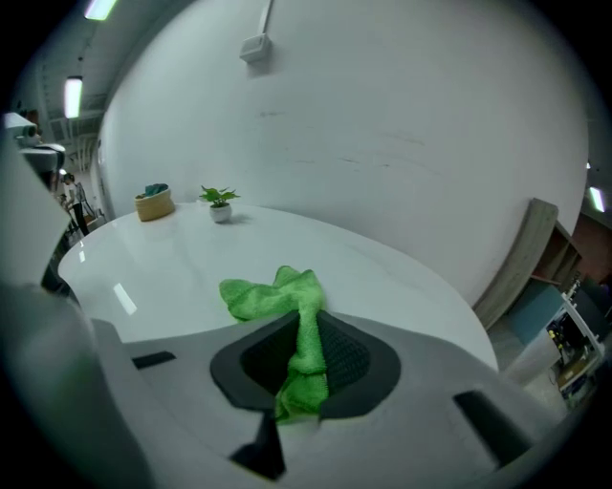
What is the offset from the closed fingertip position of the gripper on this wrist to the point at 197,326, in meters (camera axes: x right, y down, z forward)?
(-0.116, 0.043, 0.017)

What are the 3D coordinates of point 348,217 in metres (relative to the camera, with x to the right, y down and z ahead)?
(0.128, -0.072, 0.442)

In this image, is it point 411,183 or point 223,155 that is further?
point 223,155

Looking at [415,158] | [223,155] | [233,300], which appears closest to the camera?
[233,300]

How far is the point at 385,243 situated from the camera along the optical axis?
444 millimetres

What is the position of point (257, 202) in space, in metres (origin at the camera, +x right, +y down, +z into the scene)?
(-0.183, -0.137, 0.503)

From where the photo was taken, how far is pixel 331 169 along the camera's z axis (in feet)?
1.288

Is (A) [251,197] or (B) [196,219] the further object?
(A) [251,197]

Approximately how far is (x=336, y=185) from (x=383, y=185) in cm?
14.0

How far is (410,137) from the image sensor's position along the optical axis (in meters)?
0.292

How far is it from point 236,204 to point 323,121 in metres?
0.412

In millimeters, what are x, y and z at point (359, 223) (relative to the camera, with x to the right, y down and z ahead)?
(163, -52, 442)

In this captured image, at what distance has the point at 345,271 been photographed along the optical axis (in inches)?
9.01

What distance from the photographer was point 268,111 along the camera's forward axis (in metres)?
0.353

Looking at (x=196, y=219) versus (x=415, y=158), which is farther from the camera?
(x=196, y=219)

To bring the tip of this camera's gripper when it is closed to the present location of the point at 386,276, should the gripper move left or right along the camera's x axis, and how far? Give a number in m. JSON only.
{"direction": "right", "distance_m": 0.140}

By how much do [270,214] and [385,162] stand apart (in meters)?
0.371

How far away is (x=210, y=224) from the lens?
349mm

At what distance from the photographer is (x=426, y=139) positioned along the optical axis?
279mm

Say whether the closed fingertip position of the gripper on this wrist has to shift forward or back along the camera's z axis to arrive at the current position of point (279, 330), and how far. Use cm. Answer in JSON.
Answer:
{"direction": "back", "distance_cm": 2.7}

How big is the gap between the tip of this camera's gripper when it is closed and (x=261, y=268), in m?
0.132

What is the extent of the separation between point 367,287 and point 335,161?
34.8cm

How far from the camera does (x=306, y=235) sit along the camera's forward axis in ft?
1.082

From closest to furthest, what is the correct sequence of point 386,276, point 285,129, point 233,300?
point 233,300 < point 386,276 < point 285,129

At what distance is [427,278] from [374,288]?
127 millimetres

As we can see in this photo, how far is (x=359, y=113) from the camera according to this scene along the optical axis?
30.2cm

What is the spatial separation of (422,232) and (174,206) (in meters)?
0.945
